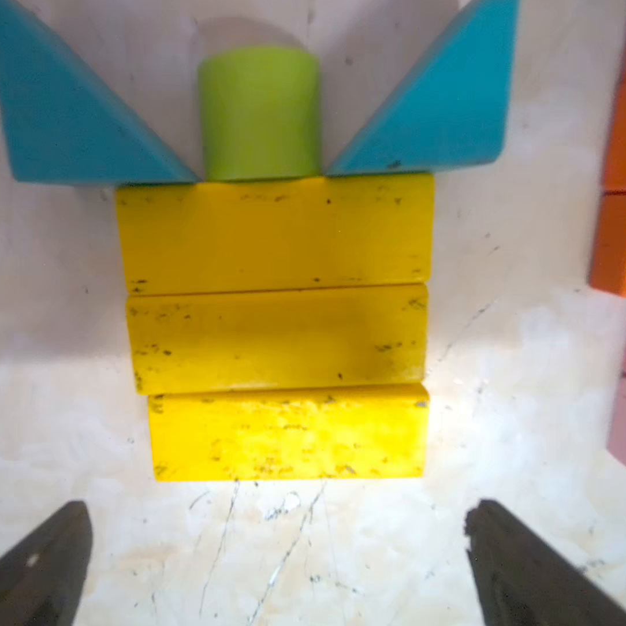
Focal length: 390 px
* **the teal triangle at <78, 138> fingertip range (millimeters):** 99
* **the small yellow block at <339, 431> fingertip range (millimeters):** 39
